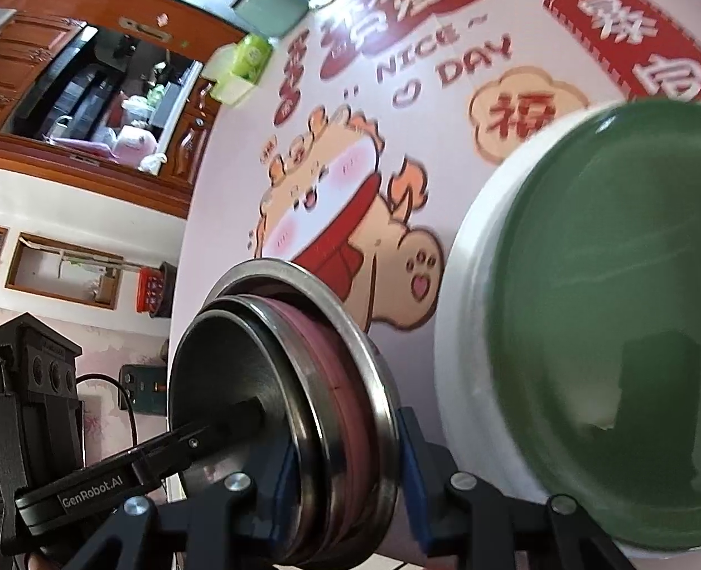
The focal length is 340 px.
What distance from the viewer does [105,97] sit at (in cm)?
151.3

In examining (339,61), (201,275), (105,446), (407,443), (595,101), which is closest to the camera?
(407,443)

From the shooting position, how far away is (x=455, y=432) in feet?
0.466

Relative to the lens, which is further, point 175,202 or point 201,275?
point 175,202

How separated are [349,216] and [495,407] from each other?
0.596ft

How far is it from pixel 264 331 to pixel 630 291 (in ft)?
0.453

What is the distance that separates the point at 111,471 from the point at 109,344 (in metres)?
1.684

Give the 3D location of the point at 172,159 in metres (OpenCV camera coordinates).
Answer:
(-0.802, -0.595, 1.331)

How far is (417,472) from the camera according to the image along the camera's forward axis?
0.076 meters

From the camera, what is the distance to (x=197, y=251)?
19.67 inches

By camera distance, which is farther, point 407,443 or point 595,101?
point 595,101

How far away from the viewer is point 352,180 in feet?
0.894

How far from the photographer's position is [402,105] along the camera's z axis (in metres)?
0.254

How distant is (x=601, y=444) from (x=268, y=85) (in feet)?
2.037

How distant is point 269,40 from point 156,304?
1.140 meters

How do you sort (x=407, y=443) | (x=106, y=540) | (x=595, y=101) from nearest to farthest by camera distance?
(x=106, y=540) < (x=407, y=443) < (x=595, y=101)

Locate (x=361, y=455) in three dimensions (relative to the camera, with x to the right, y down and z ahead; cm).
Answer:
(0.3, 5.4, 9.8)

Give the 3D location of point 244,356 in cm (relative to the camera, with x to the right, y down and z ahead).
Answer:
(-5.0, 3.3, 15.4)

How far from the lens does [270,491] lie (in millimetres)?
71

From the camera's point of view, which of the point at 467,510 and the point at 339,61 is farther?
the point at 339,61

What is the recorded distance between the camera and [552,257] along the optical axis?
12.2 cm

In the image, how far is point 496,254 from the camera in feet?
0.459
